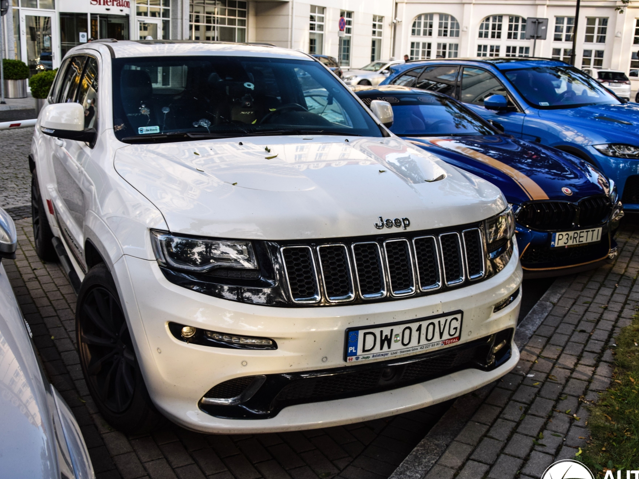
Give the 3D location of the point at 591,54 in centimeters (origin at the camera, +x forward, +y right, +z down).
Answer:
(4881, 1905, -1294)

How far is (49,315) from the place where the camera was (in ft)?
16.2

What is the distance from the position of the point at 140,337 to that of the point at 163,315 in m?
0.17

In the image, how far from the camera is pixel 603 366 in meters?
4.32

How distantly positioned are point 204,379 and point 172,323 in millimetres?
257

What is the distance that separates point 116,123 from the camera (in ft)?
12.7

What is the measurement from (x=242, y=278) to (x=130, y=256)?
0.51 meters

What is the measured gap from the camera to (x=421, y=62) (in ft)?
31.3

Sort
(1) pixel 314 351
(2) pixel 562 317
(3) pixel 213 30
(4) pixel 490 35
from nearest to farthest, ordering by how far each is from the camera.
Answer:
1. (1) pixel 314 351
2. (2) pixel 562 317
3. (3) pixel 213 30
4. (4) pixel 490 35

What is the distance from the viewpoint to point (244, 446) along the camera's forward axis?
3.41m

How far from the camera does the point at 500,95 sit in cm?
803

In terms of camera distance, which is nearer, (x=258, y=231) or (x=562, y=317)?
(x=258, y=231)

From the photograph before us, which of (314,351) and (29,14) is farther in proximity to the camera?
(29,14)

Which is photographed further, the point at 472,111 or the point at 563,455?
the point at 472,111

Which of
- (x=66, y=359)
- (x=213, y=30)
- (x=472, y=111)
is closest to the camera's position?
(x=66, y=359)

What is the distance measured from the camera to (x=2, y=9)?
18.7m

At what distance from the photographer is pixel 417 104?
7.26 metres

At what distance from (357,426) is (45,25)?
23914mm

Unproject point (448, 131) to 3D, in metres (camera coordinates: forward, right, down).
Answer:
(6.90, 1.27, -1.07)

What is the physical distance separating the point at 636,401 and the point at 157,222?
8.94 ft

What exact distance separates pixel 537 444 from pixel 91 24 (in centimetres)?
2602

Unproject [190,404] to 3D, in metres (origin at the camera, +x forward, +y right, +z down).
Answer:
(2.88, -0.52, 0.67)

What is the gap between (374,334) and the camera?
289cm
